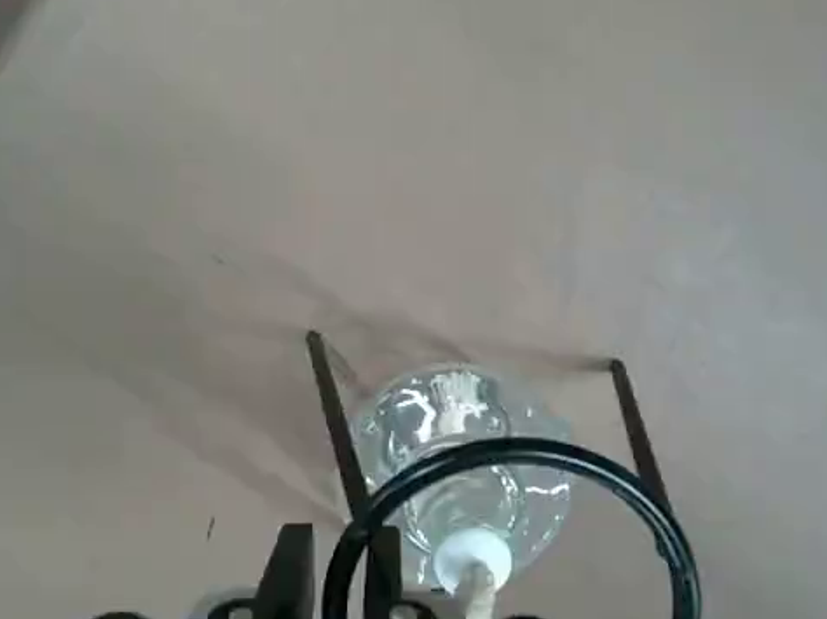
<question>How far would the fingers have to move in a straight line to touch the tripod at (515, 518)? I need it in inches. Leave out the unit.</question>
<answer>2.8</answer>
